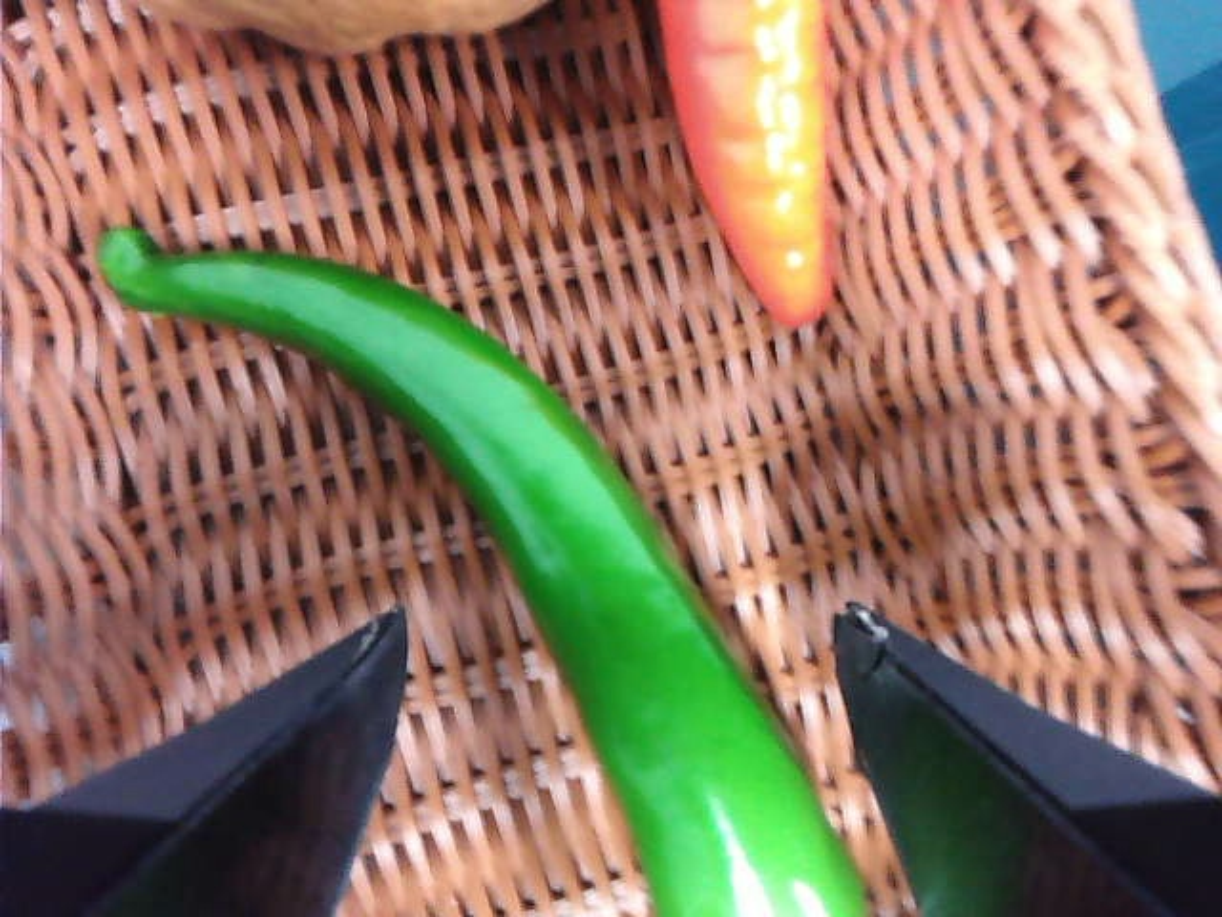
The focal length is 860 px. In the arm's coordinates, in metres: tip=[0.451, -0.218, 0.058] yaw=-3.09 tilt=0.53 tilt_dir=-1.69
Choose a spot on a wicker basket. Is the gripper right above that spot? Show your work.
Wicker basket: pixel (982, 453)
Where the gripper would land: (624, 634)
Offset right in the picture ≈ 0.062 m
Offset up in the picture ≈ 0.030 m
Picture right, in the arm's axes = (cos(yaw), sin(yaw)) = (cos(-3.09), sin(-3.09)) = (-0.999, -0.052)
Picture up, in the arm's axes = (-sin(yaw), cos(yaw)) = (0.052, -0.999)
Move = offset right × picture right + offset up × picture up = 0.062 × (-0.999, -0.052) + 0.030 × (0.052, -0.999) = (-0.060, -0.033) m
Goal = tip + move = (0.451, -0.218) + (-0.060, -0.033) = (0.391, -0.251) m
Distance to move = √((-0.060)² + (-0.033)²) = 0.068 m
Lined up (within 0.02 m)? 0.068 ≥ 0.02, so no
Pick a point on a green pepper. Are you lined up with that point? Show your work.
Green pepper: pixel (736, 839)
Where the gripper would land: (624, 634)
Offset right in the picture ≈ 0.016 m
Offset up in the picture ≈ -0.029 m
Picture right, in the arm's axes = (cos(yaw), sin(yaw)) = (cos(-3.09), sin(-3.09)) = (-0.999, -0.052)
Picture up, in the arm's axes = (-sin(yaw), cos(yaw)) = (0.052, -0.999)
Move = offset right × picture right + offset up × picture up = 0.016 × (-0.999, -0.052) + (-0.029) × (0.052, -0.999) = (-0.017, 0.028) m
Goal = tip + move = (0.451, -0.218) + (-0.017, 0.028) = (0.434, -0.190) m
Distance to move = √((-0.017)² + 0.028²) = 0.033 m
Lined up (within 0.02 m)? 0.033 ≥ 0.02, so no
